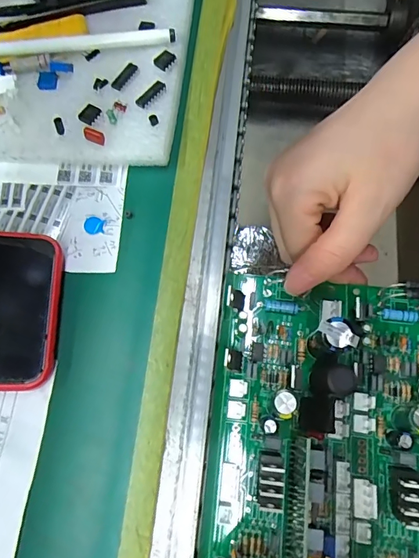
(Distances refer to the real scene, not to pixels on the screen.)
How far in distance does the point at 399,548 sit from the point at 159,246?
0.586ft

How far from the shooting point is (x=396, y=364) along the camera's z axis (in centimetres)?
20.9

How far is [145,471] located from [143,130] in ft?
0.561

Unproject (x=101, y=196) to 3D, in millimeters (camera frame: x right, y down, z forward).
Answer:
(-60, -46, 234)

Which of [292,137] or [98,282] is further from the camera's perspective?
[292,137]

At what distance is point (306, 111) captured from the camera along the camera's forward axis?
0.384 meters

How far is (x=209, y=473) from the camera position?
19.7 centimetres

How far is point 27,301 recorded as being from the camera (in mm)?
203

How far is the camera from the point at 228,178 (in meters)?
0.243

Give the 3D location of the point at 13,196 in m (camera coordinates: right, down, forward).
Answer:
(-0.109, -0.046, 0.232)

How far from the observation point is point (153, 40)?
0.813 ft

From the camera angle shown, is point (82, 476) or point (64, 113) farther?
point (64, 113)

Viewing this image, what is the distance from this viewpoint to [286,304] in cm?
21.7

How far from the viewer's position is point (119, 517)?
0.179m

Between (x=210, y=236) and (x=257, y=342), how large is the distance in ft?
0.202

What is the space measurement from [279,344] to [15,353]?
0.418 feet

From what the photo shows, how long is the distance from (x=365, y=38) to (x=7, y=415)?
1.432 ft

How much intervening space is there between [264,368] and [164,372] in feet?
0.168

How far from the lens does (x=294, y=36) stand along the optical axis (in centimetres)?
40.8

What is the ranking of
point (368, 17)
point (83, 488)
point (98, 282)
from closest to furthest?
1. point (83, 488)
2. point (98, 282)
3. point (368, 17)

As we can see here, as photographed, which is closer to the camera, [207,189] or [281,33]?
[207,189]

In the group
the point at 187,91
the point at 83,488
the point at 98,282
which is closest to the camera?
the point at 83,488

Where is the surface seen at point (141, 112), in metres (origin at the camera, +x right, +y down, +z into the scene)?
(-0.038, -0.093, 0.233)
